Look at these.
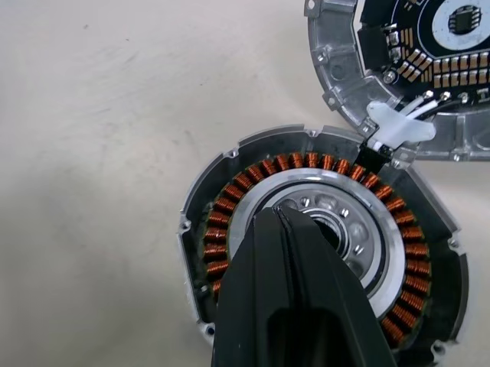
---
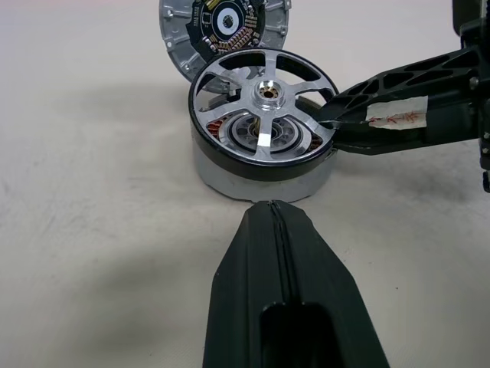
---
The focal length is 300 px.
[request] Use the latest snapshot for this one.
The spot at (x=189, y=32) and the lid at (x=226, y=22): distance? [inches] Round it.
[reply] 1 inch.
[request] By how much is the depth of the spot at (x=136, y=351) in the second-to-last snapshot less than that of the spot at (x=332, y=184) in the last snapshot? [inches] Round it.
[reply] 3 inches.
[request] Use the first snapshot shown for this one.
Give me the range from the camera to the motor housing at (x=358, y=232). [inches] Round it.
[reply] 4 inches.
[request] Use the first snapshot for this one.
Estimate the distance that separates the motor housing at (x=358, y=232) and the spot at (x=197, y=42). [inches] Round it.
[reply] 6 inches.
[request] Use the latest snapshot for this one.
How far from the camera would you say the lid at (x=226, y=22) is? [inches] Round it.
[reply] 8 inches.
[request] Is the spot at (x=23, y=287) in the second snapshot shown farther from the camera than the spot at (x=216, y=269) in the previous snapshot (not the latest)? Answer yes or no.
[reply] Yes.
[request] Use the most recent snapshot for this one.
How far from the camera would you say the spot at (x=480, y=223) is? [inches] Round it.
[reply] 7 inches.
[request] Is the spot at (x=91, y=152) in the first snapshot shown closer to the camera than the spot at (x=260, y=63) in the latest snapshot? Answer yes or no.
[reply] Yes.
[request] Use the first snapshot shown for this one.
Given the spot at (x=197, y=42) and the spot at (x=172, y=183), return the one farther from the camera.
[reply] The spot at (x=197, y=42).
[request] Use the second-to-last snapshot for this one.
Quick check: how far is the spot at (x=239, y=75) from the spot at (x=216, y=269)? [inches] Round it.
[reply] 5 inches.
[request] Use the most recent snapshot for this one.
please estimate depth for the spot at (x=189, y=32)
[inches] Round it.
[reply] 7 inches.
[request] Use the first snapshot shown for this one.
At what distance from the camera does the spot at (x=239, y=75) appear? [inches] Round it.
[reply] 7 inches.
